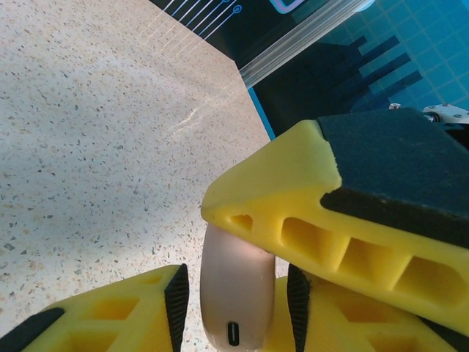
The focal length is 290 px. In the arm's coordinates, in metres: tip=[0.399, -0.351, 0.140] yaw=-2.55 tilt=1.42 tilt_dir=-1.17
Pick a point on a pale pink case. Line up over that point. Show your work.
Pale pink case: at (234, 282)
Going straight down, the gripper lands: below the picture
Error right in the picture ≈ -0.015 m
Error up in the picture ≈ -0.010 m (measured in the arm's xy plane; from this camera angle, the point appears above the landing spot)
Picture right, in the arm's axes = (cos(yaw), sin(yaw)) = (cos(-2.55), sin(-2.55)) = (-0.830, -0.558)
Picture up, in the arm's axes = (-sin(yaw), cos(yaw)) = (0.558, -0.830)
Move = error right · picture right + error up · picture up = -0.015 · (-0.830, -0.558) + (-0.010) · (0.558, -0.830) = (0.007, 0.017) m
Goal = tip + move = (0.399, -0.351) + (0.007, 0.017) = (0.406, -0.334) m
Length of the move = √(0.007² + 0.017²) = 0.018 m
Lined up to begin with (within 0.02 m)? 0.018 < 0.02, so yes
